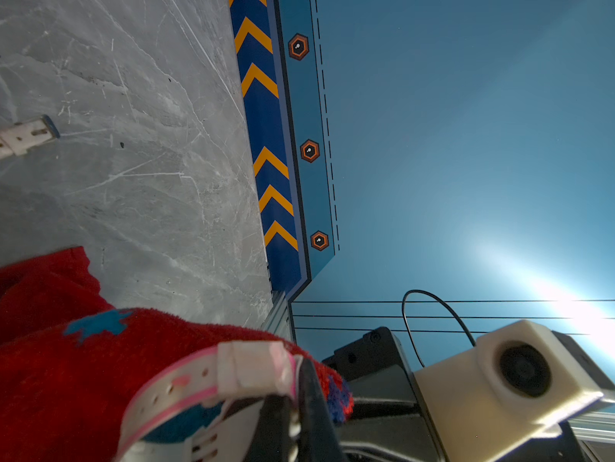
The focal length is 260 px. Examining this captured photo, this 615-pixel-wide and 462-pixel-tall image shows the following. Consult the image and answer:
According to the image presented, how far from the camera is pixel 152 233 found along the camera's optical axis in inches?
10.20

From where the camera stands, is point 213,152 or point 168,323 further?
point 213,152

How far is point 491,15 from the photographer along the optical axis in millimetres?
463

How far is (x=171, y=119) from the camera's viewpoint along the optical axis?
294mm

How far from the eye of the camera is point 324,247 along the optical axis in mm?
630

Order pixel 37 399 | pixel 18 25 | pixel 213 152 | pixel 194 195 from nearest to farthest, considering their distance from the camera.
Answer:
pixel 37 399
pixel 18 25
pixel 194 195
pixel 213 152

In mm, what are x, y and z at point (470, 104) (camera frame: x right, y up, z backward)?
(307, 225, -501)

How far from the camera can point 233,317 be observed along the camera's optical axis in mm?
412

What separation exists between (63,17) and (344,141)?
0.461 metres

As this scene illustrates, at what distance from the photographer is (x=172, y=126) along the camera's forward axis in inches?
11.62

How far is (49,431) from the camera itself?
0.291 ft

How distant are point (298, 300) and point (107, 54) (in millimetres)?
578

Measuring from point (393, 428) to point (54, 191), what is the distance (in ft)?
0.831

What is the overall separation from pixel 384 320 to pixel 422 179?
12.76 inches

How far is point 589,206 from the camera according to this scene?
505mm

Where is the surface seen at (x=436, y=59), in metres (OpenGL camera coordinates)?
(0.242, 0.303, -0.494)

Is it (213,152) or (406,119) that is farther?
(406,119)

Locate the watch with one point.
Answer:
(194,384)
